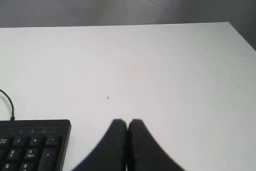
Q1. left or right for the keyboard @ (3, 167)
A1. left

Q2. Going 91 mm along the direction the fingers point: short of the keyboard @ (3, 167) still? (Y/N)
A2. Y

